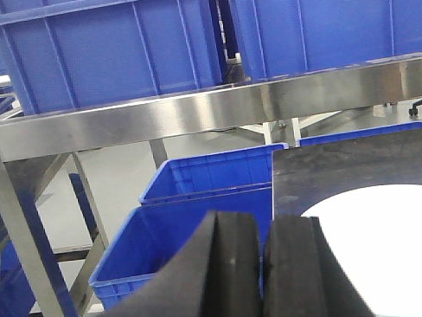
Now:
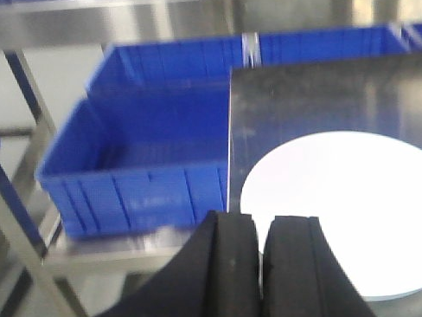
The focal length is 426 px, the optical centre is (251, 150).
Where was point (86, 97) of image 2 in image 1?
[139, 206]
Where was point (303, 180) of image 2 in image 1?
[348, 232]
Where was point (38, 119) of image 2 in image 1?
[95, 239]
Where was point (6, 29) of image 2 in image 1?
[74, 130]
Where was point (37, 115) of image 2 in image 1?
[95, 236]
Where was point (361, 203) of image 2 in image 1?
[411, 247]
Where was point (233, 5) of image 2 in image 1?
[270, 91]
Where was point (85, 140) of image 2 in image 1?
[137, 247]
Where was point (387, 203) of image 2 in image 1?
out of view
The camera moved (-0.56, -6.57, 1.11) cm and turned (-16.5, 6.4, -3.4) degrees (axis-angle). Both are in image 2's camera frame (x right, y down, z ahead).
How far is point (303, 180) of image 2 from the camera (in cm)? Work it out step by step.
Match in image 1: (348, 232)
Lens distortion: small
With the camera's turn undone = (348, 232) rotated by (16.5, -6.4, 3.4) degrees = (296, 112)
Parallax in y = 112 - 180 = -68 px
Pixels from centre = 112 - 150 = -38 px
Depth = (focal length * move down - pixels from centre * move ahead) / parallax = (426 * (-6.57) - (-38) * 1.11) / (-68) = (-2798.82 - (-42.18)) / (-68) = -2756.64 / (-68) = 40.5 cm
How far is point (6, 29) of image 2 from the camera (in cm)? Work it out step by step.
Match in image 1: (74, 130)
Lens distortion: small
With the camera's turn undone = (74, 130) rotated by (16.5, -6.4, 3.4) degrees = (7, -17)
Parallax in y = -17 - 29 = -46 px
Pixels from centre = -17 - 150 = -167 px
Depth = (focal length * move down - pixels from centre * move ahead) / parallax = (426 * (-6.57) - (-167) * 1.11) / (-46) = (-2798.82 - (-185.37)) / (-46) = -2613.45 / (-46) = 56.8 cm
